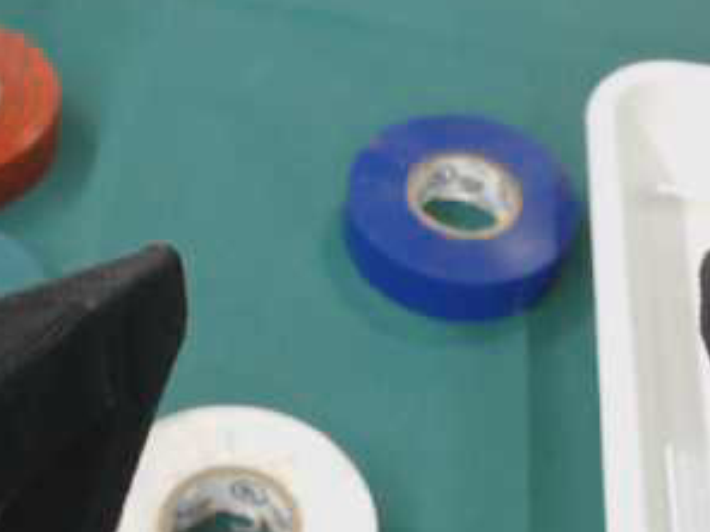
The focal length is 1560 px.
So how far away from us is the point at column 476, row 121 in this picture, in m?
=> about 0.498 meters
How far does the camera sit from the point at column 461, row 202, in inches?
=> about 19.3 inches
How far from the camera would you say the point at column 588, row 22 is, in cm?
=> about 56.4 centimeters
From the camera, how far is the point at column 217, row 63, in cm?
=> about 52.5 centimeters
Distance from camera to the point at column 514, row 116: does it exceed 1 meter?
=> no
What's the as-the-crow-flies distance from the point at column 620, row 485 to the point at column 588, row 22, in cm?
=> about 23.1 centimeters
